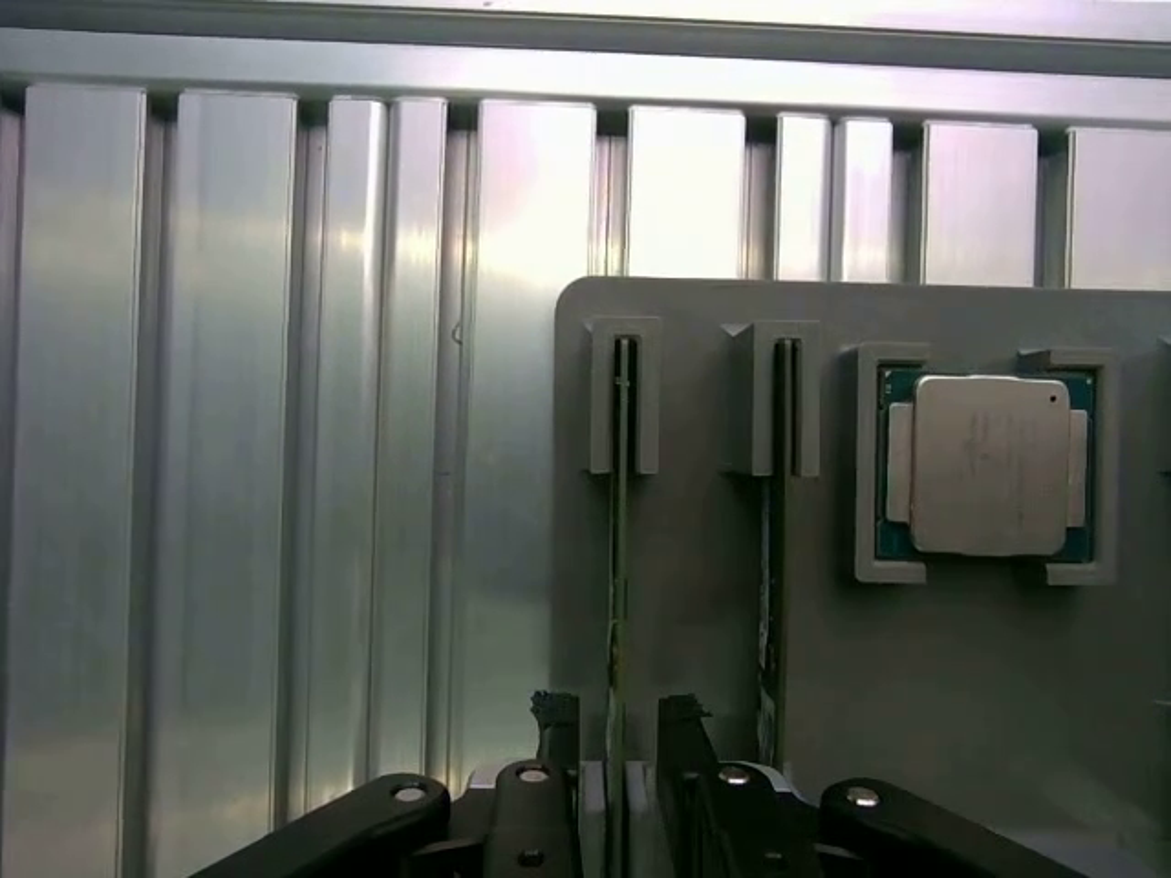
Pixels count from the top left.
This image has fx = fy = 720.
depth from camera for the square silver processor 17 centimeters
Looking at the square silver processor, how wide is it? 4 centimeters
